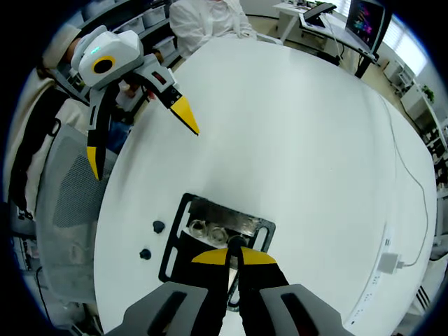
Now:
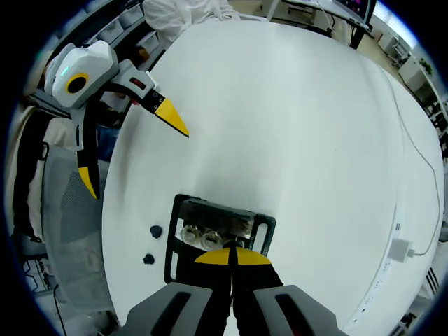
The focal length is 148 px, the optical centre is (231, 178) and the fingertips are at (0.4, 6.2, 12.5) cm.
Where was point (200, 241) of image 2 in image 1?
[206, 236]
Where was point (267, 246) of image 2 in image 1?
[266, 249]
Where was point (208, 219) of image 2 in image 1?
[215, 214]
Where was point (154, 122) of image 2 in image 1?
[167, 121]
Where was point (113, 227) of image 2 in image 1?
[112, 218]
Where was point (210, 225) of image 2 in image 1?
[217, 221]
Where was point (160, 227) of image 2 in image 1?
[163, 223]
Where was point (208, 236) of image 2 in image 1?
[215, 231]
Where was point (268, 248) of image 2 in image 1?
[266, 251]
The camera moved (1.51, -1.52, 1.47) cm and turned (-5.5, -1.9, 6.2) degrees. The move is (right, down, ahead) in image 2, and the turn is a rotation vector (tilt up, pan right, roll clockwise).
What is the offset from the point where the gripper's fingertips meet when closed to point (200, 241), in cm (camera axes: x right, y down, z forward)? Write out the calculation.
Same point in image 1: (206, 236)
Lens distortion: too large to triangulate
Depth by eye ≈ 13.6 cm
Right of the camera ≈ -3.0 cm
Down from the camera ≈ 6.3 cm
Offset = (right, down, depth) - fingertips = (-3.0, 6.3, 13.6) - (0.4, 6.2, 12.5) = (-3.4, 0.1, 1.1) cm
Would closing now pinch that exact spot? maybe
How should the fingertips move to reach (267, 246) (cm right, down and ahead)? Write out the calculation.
Same point in image 1: (266, 249)
Lens distortion: small
Corrected for the turn = (266, 249) rotated by (5.5, 1.9, -6.2) degrees = (276, 229)
Parallax in y = 229 - 246 = -17 px
Pixels from centre = 229 - 178 = 51 px
Depth = (focal length * move down - pixels from centre * move ahead) / parallax = (148 * (-1.52) - 51 * 1.47) / (-17) = (-224.96 - 74.97) / (-17) = -299.93 / (-17) = 17.6 cm
Right of the camera ≈ 4.8 cm
Down from the camera ≈ 8.9 cm
Offset = (right, down, depth) - fingertips = (4.8, 8.9, 17.6) - (0.4, 6.2, 12.5) = (4.4, 2.7, 5.1) cm
Would closing now pinch that exact spot? no
